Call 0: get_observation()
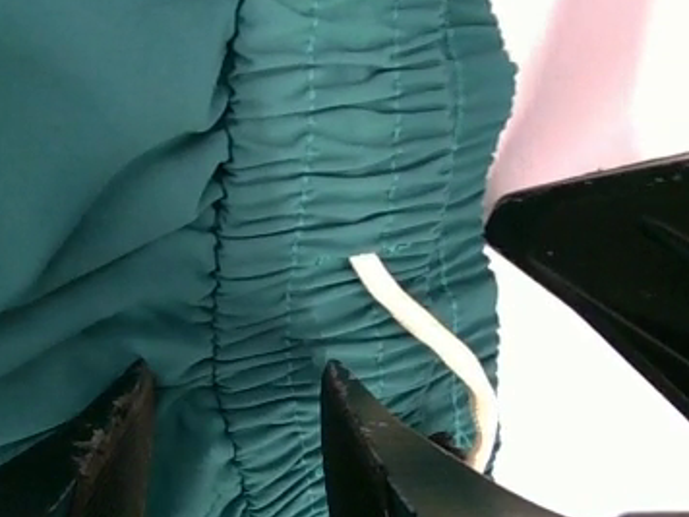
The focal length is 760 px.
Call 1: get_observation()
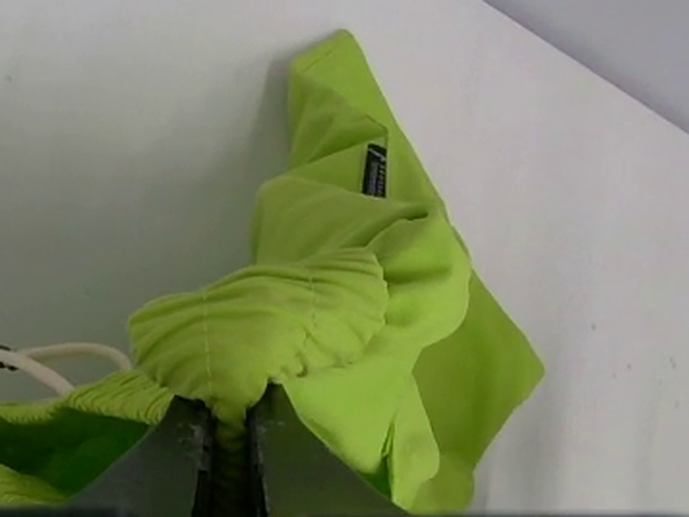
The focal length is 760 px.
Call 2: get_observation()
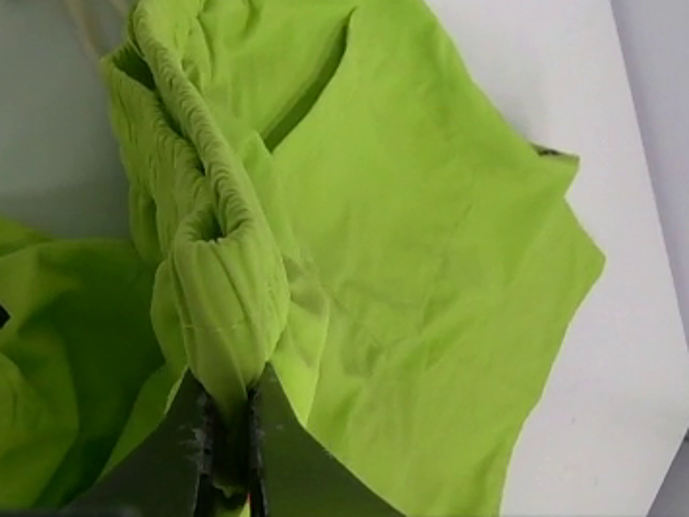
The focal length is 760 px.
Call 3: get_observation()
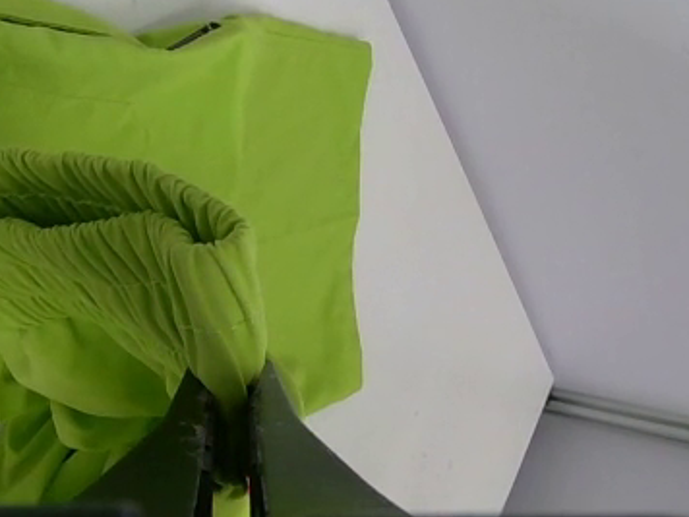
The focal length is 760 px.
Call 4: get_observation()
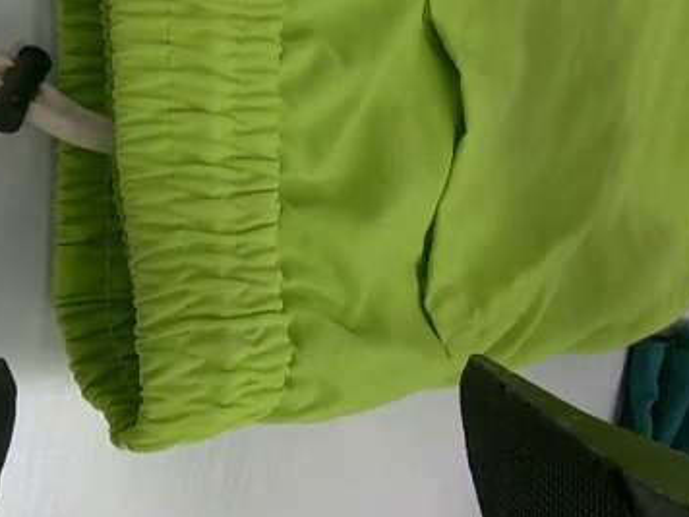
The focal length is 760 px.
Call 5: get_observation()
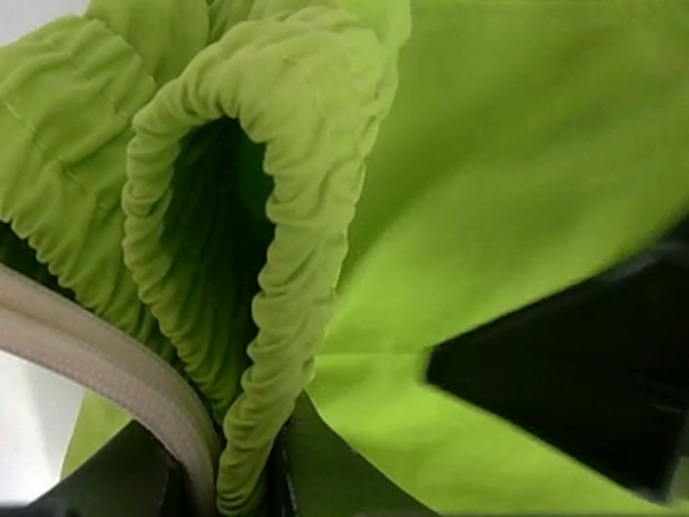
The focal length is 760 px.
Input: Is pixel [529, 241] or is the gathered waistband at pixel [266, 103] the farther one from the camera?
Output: pixel [529, 241]
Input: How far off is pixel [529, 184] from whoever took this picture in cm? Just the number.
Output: 32
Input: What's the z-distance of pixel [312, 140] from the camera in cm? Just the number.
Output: 9
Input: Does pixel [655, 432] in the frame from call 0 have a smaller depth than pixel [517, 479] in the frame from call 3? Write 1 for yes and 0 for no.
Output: 1
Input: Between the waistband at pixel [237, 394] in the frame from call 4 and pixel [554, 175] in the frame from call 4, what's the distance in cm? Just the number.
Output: 21
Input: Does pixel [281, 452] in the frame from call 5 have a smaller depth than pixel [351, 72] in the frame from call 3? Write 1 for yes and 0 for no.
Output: 1
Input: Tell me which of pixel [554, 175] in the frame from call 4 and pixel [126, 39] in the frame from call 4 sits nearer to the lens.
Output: pixel [126, 39] in the frame from call 4
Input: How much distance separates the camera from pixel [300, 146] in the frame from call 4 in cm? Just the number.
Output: 19
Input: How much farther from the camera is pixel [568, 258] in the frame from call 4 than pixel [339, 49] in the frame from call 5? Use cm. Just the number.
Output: 25
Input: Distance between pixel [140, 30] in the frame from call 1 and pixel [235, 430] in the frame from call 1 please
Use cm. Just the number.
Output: 40
